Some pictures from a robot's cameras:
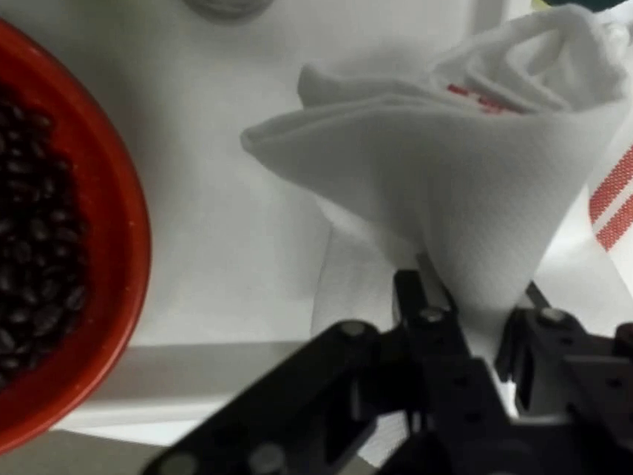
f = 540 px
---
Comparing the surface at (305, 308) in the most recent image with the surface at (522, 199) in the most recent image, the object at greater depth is the surface at (305, 308) in the most recent image.
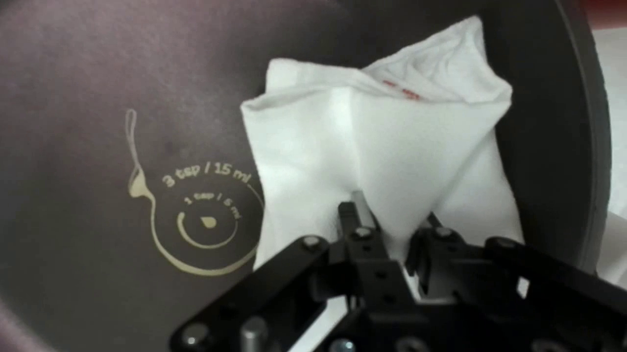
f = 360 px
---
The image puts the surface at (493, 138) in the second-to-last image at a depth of 13 cm.
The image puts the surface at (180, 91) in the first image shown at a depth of 24 cm.
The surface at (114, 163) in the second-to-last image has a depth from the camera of 18 cm.
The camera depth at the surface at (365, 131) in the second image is 15 cm.
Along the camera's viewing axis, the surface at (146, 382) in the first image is 26 cm out.
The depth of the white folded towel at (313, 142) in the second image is 16 cm.
